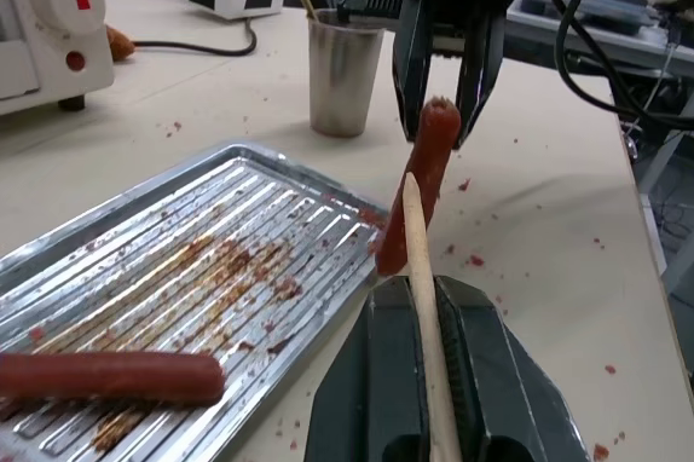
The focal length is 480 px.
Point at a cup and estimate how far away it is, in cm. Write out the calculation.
Pixel: (342, 73)
Endpoints: (310, 73), (375, 73)
Span in pixels = 375 - 310 = 65 px
True span ~ 5.2 cm
Depth = focal length * true span / span in pixels = 480 * 5.2 / 65 = 38.4 cm
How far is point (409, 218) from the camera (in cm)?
12.6
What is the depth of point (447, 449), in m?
0.065
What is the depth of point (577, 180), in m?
0.396
